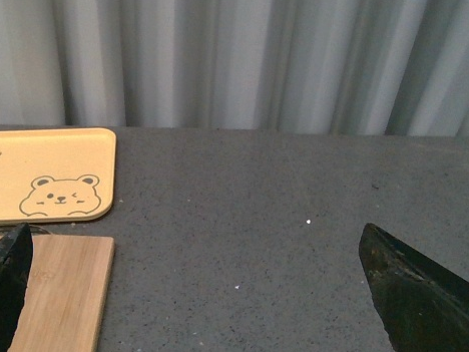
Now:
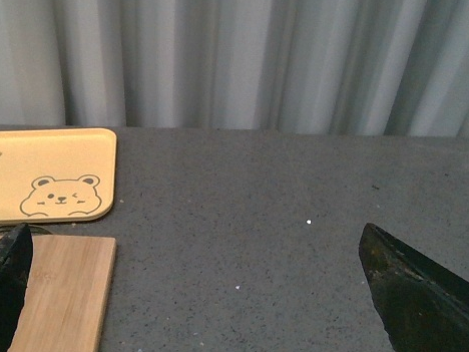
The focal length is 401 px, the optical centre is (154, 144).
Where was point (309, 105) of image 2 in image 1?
[308, 105]
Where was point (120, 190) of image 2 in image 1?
[120, 189]
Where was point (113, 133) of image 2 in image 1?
[113, 133]
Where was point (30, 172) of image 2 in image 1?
[30, 172]
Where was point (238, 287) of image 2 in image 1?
[237, 286]
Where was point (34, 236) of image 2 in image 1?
[34, 236]
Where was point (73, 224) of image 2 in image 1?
[73, 223]
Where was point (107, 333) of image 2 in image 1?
[106, 333]
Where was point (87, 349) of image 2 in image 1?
[86, 348]
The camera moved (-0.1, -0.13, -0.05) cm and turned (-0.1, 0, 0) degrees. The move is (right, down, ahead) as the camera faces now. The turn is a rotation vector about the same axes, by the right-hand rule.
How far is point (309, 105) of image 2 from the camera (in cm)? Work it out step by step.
Match in image 1: (308, 105)
Lens distortion: small
Corrected for the turn = (308, 105) rotated by (0.1, 0, 0) degrees = (308, 104)
Shift in x = 308 - 309 = -1 px, too small to triangulate
Estimated depth: about 68.8 cm
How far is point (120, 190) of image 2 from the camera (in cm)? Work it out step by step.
Match in image 1: (120, 189)
Lens distortion: small
Corrected for the turn = (120, 189) rotated by (0.1, 0, 0) degrees = (120, 188)
Shift in y = 188 - 190 = -2 px, too small to triangulate
Estimated depth: about 54.7 cm
